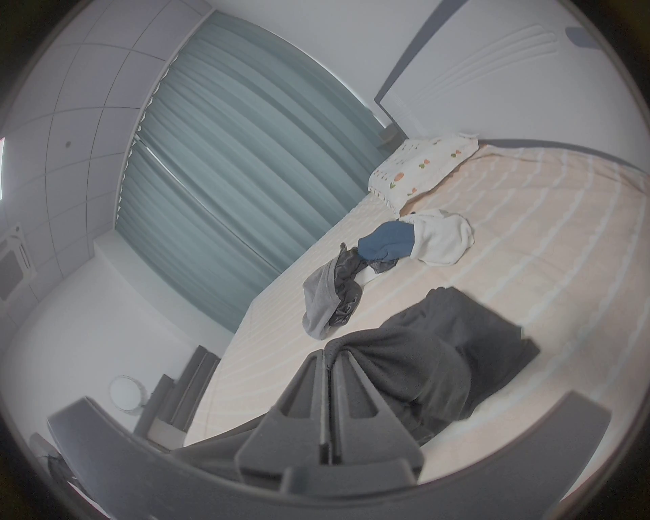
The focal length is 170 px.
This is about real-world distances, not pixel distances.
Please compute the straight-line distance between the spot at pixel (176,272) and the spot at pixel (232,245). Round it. 1.2 metres.
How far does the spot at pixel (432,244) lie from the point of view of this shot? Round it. 0.3 metres.
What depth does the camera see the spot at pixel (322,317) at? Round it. 0.5 metres.
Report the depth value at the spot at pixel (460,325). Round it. 0.2 metres.
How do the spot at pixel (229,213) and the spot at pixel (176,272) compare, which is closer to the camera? The spot at pixel (229,213).
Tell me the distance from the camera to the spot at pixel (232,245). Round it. 1.8 metres.
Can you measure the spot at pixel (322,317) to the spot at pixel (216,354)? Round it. 2.7 metres.
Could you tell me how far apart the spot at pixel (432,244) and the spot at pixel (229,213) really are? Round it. 1.8 metres.
